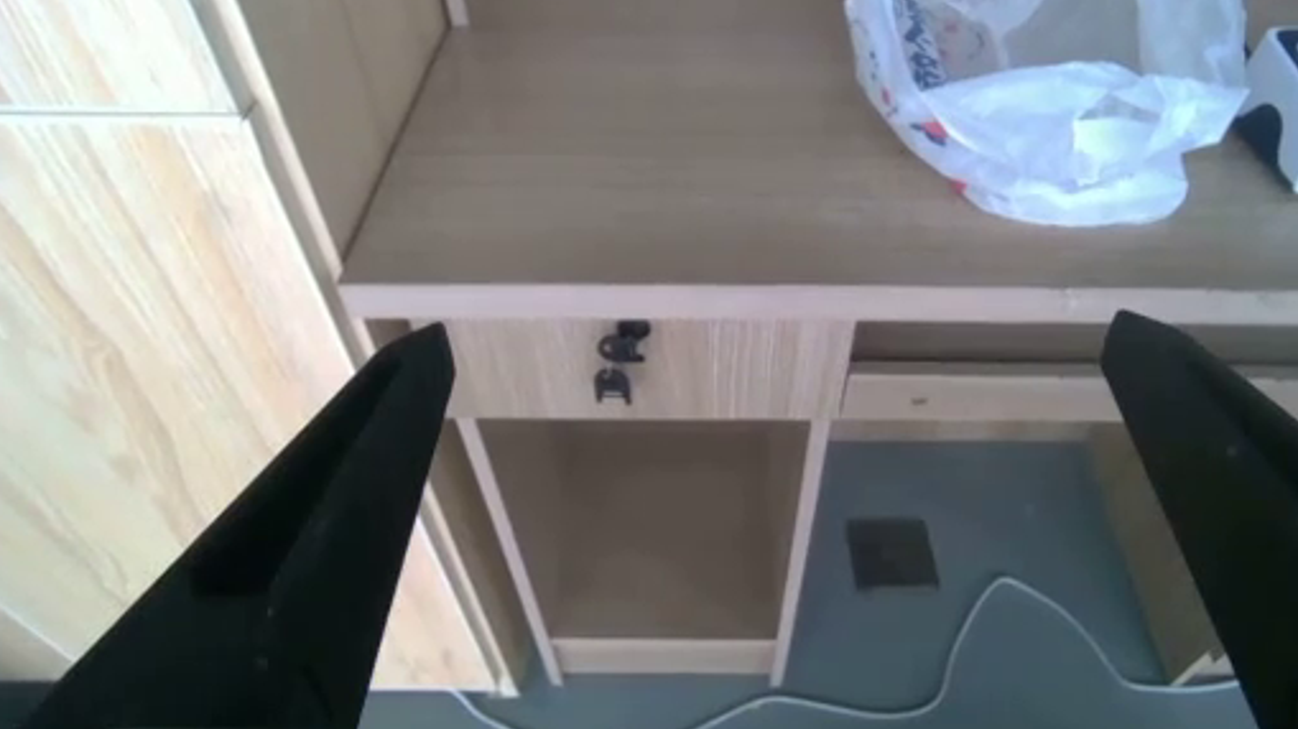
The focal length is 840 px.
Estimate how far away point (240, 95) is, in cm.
41.8
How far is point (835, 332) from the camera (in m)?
0.550
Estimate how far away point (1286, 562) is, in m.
0.087
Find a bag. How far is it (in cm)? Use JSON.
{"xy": [1049, 19], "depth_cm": 67.2}
